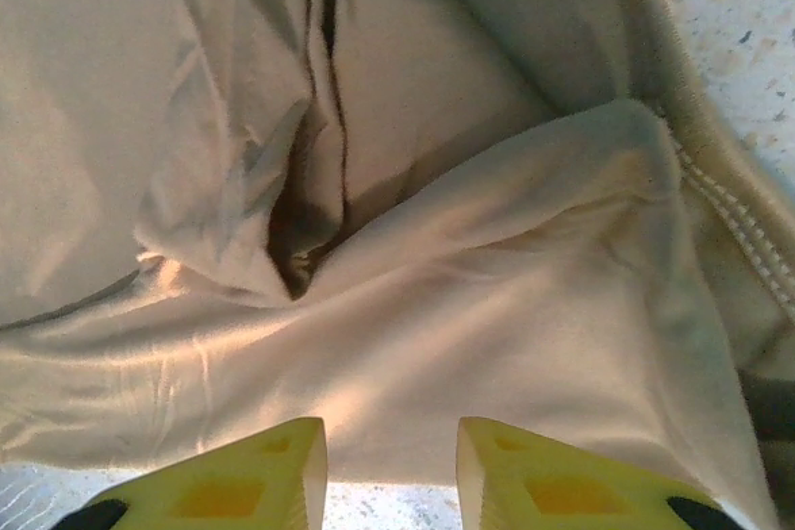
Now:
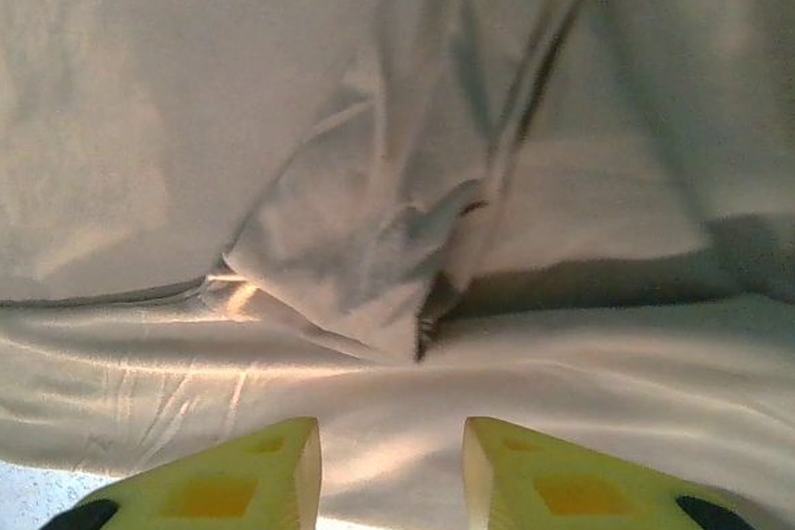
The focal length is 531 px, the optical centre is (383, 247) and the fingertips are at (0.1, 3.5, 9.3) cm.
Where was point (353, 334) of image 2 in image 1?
[236, 282]
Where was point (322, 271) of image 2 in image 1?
[202, 226]
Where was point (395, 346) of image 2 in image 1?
[268, 286]
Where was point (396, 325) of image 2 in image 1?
[255, 262]
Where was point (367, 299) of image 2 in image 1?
[227, 242]
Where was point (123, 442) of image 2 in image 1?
[139, 435]
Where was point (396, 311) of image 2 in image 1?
[252, 249]
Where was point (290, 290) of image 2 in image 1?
[182, 251]
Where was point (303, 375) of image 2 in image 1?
[245, 339]
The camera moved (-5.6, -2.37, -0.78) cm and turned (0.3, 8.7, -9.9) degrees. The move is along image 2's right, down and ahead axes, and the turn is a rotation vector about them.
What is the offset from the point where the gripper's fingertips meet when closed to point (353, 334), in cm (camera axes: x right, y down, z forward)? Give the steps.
Same point in image 1: (236, 282)
Lens distortion: small
Without the rotation = (236, 282) rotated by (-0.3, -8.7, 9.9) degrees = (141, 252)
Parallax in x = 141 - 353 = -212 px
Pixels from centre = 141 - 383 = -242 px
Depth = (focal length × move right - pixels from centre × move ahead) / parallax = (531 × (-5.6) - (-242) × (-0.78)) / (-212) = (-2973.6 - 188.76) / (-212) = -3162.36 / (-212) = 14.9 cm
Right of the camera = (x - centre x) × depth / focal length = (353 - 383) × 14.9 / 531 = -0.8 cm
Down from the camera = (y - centre y) × depth / focal length = (334 - 247) × 14.9 / 531 = 2.4 cm
From the fingertips = (right, down, depth) - fingertips = (-0.8, 2.4, 14.9) - (0.1, 3.5, 9.3) = (-0.9, -1.1, 5.6) cm
Would the fingertips close on that exact spot? no
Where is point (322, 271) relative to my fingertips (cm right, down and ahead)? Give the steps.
Same point in image 1: (202, 226)
Lens distortion: small
Without the rotation = (202, 226) rotated by (-0.3, -8.7, 9.9) degrees = (114, 187)
Parallax in x = 114 - 322 = -208 px
Pixels from centre = 114 - 383 = -269 px
Depth = (focal length × move right - pixels from centre × move ahead) / parallax = (531 × (-5.6) - (-269) × (-0.78)) / (-208) = (-2973.6 - 209.82) / (-208) = -3183.42 / (-208) = 15.3 cm
Right of the camera = (x - centre x) × depth / focal length = (322 - 383) × 15.3 / 531 = -1.8 cm
Down from the camera = (y - centre y) × depth / focal length = (271 - 247) × 15.3 / 531 = 0.7 cm
From the fingertips = (right, down, depth) - fingertips = (-1.8, 0.7, 15.3) - (0.1, 3.5, 9.3) = (-1.9, -2.8, 6.0) cm
Would the fingertips close on that exact spot? no
